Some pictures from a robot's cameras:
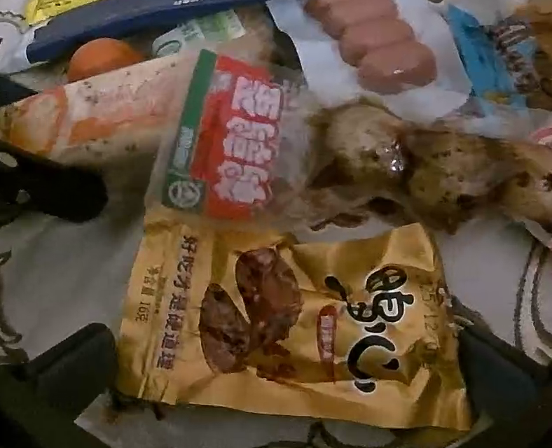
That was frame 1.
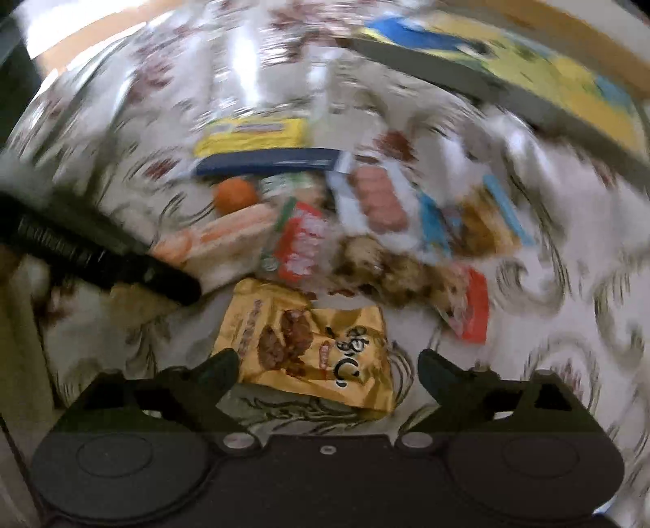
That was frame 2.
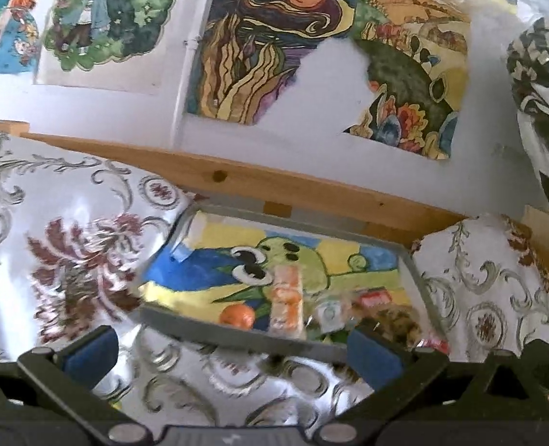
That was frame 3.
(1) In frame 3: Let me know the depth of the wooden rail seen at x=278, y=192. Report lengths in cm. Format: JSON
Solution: {"answer_cm": 59.5}
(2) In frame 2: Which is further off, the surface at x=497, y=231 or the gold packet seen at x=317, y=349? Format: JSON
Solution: {"answer": "surface at x=497, y=231"}
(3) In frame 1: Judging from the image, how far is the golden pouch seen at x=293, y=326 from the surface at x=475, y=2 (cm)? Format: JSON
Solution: {"answer_cm": 16.1}
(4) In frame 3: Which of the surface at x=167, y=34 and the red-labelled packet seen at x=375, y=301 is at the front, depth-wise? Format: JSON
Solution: {"answer": "red-labelled packet seen at x=375, y=301"}
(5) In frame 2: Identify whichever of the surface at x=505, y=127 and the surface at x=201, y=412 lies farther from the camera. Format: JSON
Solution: {"answer": "surface at x=505, y=127"}
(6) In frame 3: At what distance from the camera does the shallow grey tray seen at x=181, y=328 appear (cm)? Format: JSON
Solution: {"answer_cm": 33.5}
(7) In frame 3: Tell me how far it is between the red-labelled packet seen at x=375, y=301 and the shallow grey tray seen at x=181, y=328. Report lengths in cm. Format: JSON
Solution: {"answer_cm": 25.0}
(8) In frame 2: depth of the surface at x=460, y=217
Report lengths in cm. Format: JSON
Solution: {"answer_cm": 20.8}
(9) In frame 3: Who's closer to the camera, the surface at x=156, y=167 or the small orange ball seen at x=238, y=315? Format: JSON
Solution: {"answer": "small orange ball seen at x=238, y=315"}
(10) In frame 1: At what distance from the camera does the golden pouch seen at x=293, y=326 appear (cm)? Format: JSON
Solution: {"answer_cm": 14.0}
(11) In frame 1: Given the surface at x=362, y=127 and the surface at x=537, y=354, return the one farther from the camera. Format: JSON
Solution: {"answer": "surface at x=362, y=127"}
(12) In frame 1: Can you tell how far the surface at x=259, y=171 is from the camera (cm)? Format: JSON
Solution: {"answer_cm": 15.5}
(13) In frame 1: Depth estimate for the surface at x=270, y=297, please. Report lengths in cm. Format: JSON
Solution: {"answer_cm": 14.4}
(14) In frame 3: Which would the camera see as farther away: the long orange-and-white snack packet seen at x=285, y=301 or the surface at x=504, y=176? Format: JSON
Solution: {"answer": "surface at x=504, y=176"}
